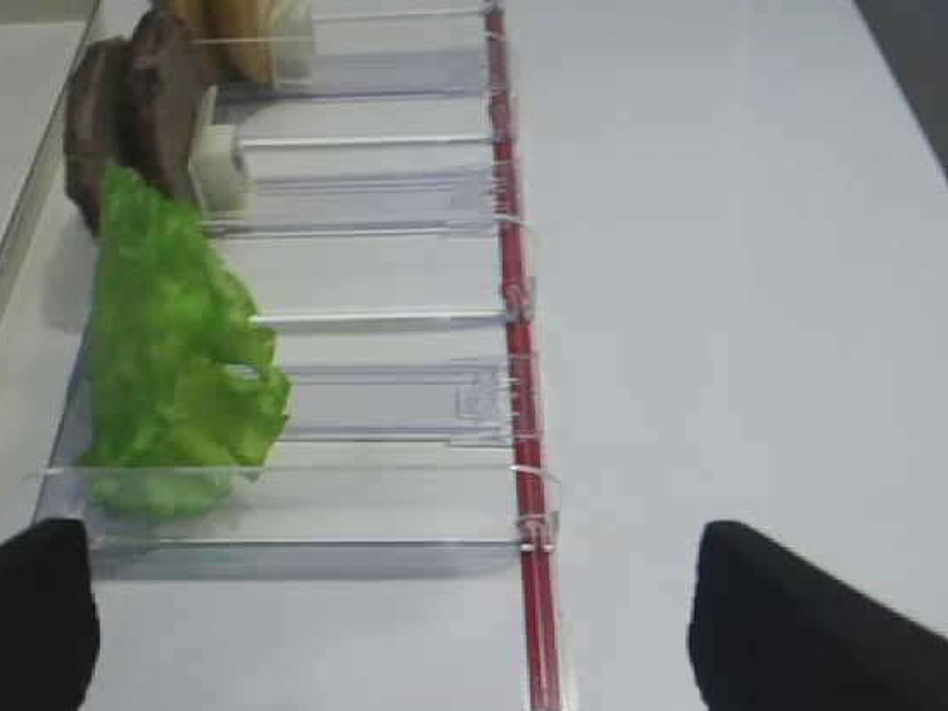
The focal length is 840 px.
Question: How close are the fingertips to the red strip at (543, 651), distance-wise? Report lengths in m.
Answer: 0.177 m

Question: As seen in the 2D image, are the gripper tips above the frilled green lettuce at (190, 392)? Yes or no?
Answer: no

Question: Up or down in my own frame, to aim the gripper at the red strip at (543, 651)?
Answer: down

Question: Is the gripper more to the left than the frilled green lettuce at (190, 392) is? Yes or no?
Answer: no

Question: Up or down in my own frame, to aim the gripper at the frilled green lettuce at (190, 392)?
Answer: down

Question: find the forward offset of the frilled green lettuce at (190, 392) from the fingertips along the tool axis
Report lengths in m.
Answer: 0.167 m

